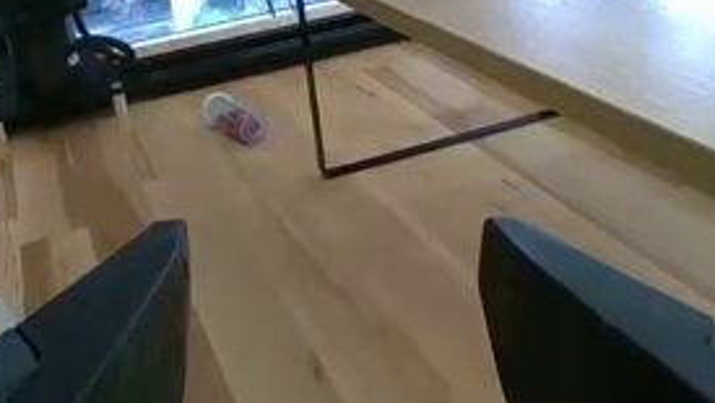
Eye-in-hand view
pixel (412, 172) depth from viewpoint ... 56.9cm
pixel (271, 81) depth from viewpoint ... 75.7cm
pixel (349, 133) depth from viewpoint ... 63.6cm
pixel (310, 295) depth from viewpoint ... 45.1cm
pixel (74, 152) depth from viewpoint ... 65.4cm
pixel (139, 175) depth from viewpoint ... 60.3cm
